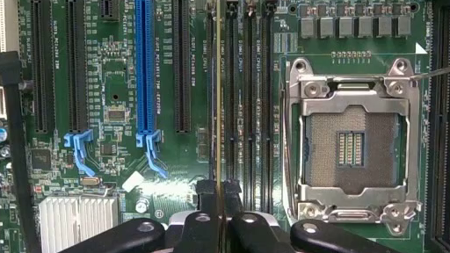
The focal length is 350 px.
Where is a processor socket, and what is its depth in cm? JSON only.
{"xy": [351, 160], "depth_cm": 19.5}
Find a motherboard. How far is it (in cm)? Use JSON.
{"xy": [214, 37], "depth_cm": 19.5}
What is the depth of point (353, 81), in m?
0.19
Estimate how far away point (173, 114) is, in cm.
20.1
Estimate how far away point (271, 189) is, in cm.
20.0
